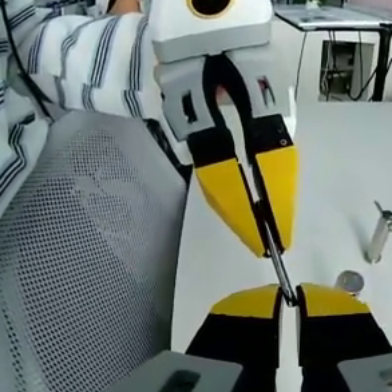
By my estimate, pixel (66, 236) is 8.8 in from the camera.
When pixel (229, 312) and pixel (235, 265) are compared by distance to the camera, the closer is pixel (229, 312).
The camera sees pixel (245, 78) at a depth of 6.0 in.
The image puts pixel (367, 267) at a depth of 9.2 in.
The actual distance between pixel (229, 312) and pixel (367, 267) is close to 8.3 in.
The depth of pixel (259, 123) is 5.4 in.
